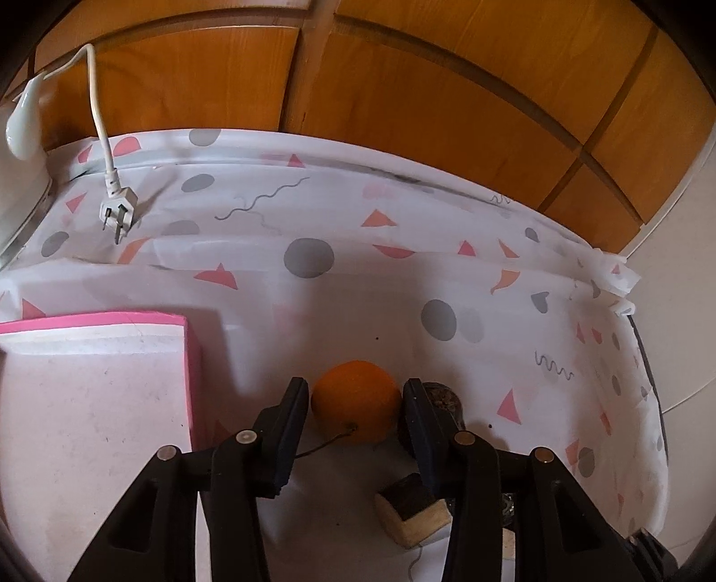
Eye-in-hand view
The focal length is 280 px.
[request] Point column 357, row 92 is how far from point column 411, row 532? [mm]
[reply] 332 millimeters
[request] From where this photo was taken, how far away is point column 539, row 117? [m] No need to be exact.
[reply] 0.22 meters
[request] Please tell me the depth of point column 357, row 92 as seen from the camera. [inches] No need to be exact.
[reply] 8 inches
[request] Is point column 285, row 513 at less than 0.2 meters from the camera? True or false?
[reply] true
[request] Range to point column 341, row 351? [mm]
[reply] 153 millimeters
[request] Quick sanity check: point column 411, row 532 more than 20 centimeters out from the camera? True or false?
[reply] false
